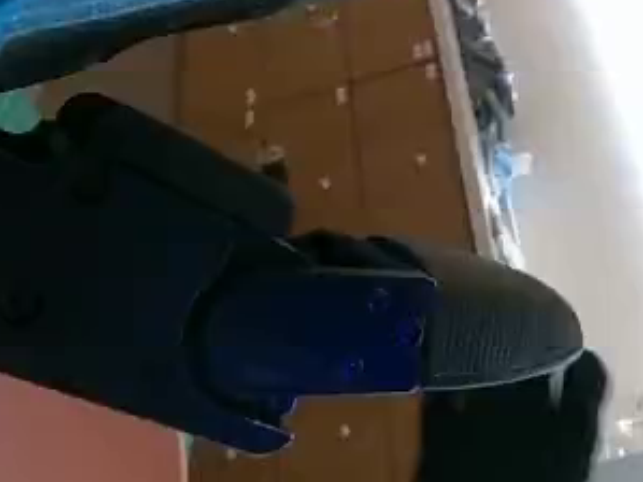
Pixel (125, 470) is at a depth of 0.39m.
Pixel (353, 128) has a depth from the camera of 2.31m.
Measured from the camera, pixel (560, 147) is 2.49m away.
Going straight from pixel (558, 115) to pixel (568, 54) covers 0.25m.
